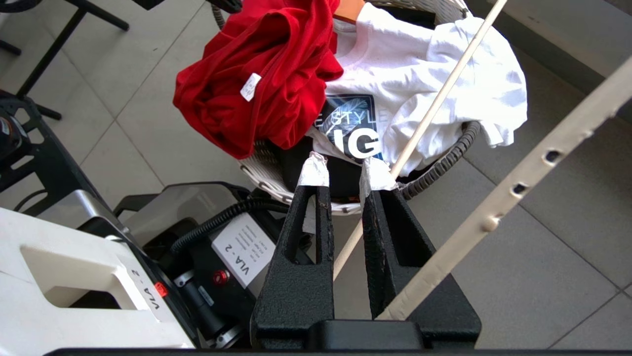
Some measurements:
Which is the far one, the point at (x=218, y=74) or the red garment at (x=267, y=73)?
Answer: point at (x=218, y=74)
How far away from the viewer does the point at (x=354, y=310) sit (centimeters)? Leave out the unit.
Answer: 71.4
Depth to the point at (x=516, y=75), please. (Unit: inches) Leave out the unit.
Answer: 13.1
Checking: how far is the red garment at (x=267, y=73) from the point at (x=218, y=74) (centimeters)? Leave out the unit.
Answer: 9.8
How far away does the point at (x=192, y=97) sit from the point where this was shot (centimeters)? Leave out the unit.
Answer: 43.7
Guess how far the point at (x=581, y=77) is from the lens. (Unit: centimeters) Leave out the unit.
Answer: 56.7
